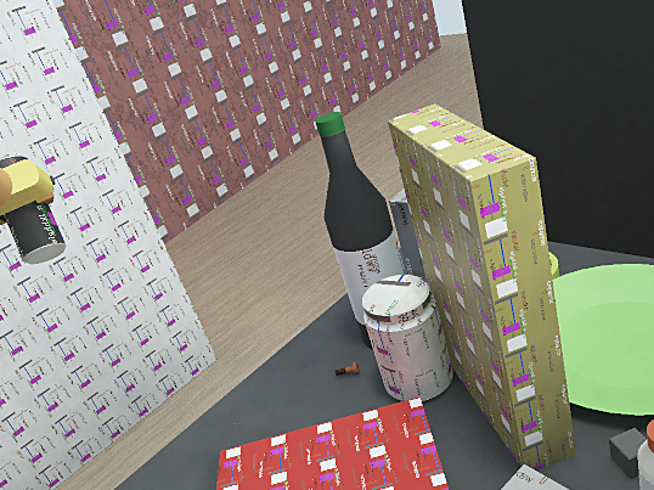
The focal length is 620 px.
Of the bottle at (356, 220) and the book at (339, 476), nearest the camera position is the book.
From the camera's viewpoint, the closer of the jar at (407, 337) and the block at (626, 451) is the block.
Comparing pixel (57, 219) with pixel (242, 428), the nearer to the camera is pixel (242, 428).
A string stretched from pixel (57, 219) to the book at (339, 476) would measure 1448 mm.
